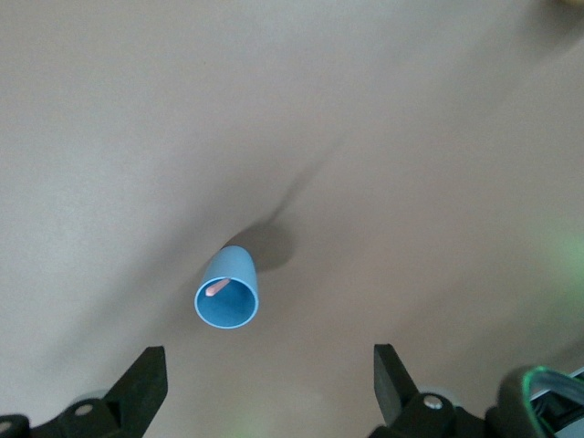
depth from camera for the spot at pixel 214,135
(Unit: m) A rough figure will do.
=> 0.45
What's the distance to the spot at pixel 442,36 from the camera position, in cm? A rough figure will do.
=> 42
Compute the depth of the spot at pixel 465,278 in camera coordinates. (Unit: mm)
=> 579
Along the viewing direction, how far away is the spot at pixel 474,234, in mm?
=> 544
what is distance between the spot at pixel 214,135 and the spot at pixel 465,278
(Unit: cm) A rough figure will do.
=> 45
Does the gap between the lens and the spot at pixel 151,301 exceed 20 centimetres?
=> Yes
